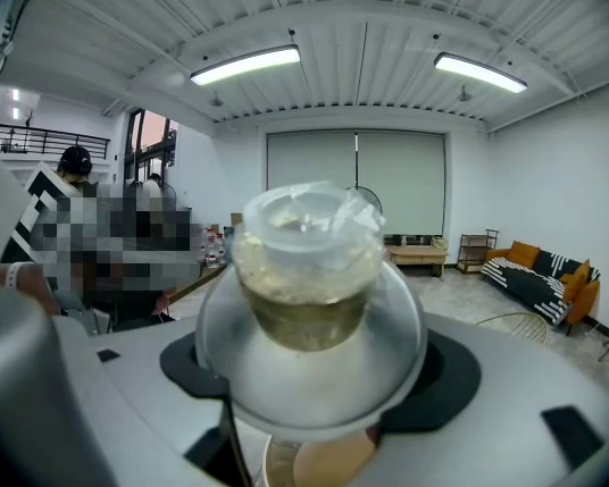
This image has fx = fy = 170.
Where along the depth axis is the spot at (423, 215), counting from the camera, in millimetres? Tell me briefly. In camera coordinates, the spot at (423, 215) has a depth of 2855 mm.
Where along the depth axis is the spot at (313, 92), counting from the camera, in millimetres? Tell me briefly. In camera coordinates, the spot at (313, 92) has a depth of 2103 mm.
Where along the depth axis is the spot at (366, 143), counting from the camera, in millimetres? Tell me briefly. In camera coordinates, the spot at (366, 143) has a depth of 2791 mm.
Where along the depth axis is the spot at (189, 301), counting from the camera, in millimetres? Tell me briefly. In camera coordinates, the spot at (189, 301) has a depth of 2022 mm.
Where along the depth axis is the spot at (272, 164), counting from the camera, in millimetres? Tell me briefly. In camera coordinates, the spot at (272, 164) has a depth of 3231 mm.
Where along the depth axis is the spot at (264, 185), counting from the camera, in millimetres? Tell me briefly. In camera coordinates, the spot at (264, 185) has a depth of 3265 mm.
